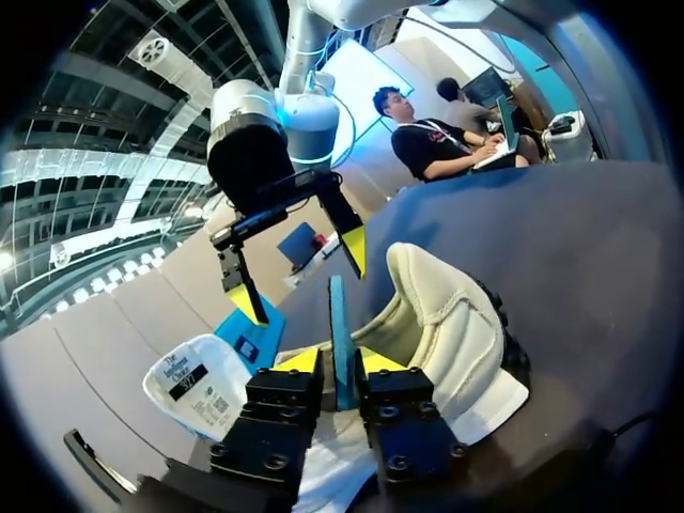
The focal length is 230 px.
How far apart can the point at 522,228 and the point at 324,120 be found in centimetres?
31.1

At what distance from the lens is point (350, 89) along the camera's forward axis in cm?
139.6

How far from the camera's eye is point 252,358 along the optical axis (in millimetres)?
423

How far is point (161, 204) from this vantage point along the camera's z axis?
5067mm

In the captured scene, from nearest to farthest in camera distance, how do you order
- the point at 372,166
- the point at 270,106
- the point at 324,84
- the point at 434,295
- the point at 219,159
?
the point at 434,295 → the point at 219,159 → the point at 270,106 → the point at 324,84 → the point at 372,166

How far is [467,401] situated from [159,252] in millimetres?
7014

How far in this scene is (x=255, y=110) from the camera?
0.709 ft

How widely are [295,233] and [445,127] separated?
1353mm

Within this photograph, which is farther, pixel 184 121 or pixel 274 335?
pixel 184 121

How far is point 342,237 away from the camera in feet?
0.588

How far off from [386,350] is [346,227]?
0.100 meters

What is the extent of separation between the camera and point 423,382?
0.241ft

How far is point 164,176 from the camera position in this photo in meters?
4.279

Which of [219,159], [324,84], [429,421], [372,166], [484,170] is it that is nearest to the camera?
[429,421]

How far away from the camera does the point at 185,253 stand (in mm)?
2177

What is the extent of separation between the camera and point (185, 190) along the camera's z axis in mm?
5680

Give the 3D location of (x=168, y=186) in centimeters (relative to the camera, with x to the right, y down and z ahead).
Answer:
(-499.3, -217.9, 490.1)

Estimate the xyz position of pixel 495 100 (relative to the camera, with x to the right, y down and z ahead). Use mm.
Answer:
(1551, -1605, 1416)

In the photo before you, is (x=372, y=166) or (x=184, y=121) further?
(x=184, y=121)

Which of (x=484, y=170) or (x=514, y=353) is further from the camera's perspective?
(x=484, y=170)

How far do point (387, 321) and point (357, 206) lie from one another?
2.154 m

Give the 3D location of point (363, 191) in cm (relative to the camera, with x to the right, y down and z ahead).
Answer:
(22.7, -66.9, 209.6)

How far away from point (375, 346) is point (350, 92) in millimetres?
1881
